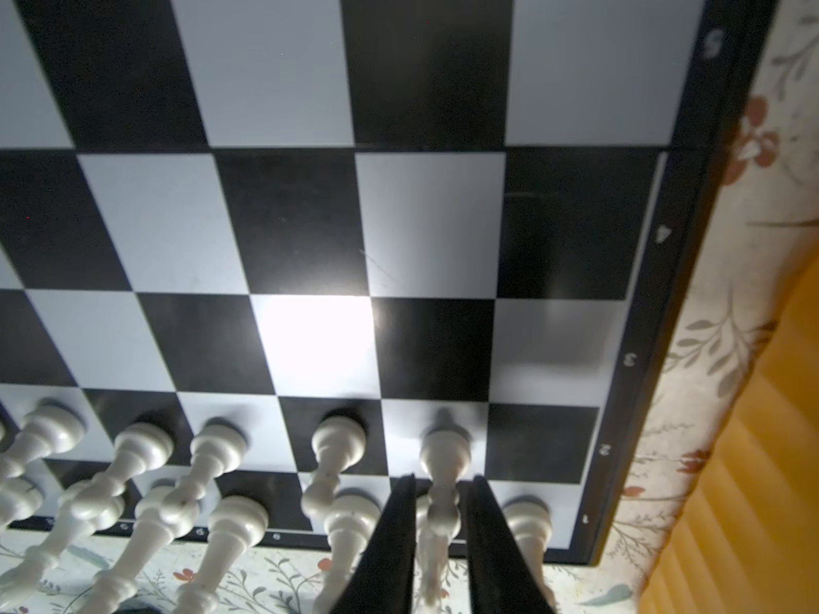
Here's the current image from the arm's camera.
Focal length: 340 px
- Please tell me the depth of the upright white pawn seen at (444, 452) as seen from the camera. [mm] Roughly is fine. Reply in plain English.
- 102 millimeters.
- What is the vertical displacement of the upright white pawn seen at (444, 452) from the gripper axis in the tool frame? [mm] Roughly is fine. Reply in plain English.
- Around 4 millimeters up, I think.
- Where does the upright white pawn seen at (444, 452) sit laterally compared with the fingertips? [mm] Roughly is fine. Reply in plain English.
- It comes to 1 millimeter right.
